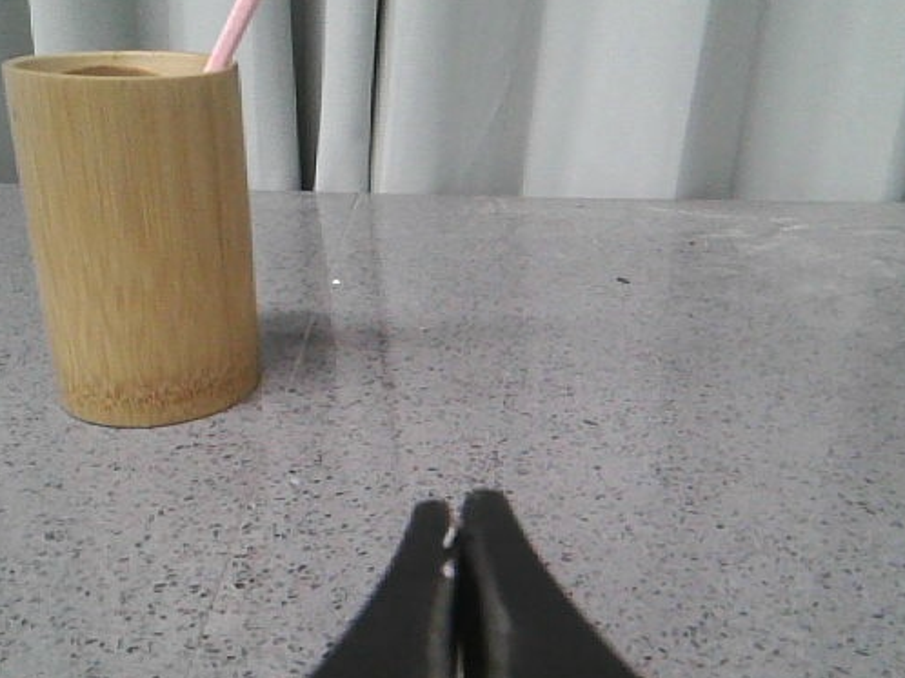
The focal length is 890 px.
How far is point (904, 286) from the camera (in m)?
0.51
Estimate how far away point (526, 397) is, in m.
0.37
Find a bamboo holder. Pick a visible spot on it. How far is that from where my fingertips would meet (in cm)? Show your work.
Where the fingertips would meet: pixel (477, 564), depth ≈ 11.7 cm
Bamboo holder: pixel (129, 149), depth ≈ 29.6 cm
Forward = object depth − fingertip depth = 29.6 − 11.7 = 17.9 cm
Right of the fingertips ≈ -11.0 cm
Down from the fingertips ≈ -8.7 cm
Straight-line distance = √(forward² + right² + down²) = √(17.9² + (-11.0)² + (-8.7)²) = 22.7 cm
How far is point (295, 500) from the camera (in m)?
0.30
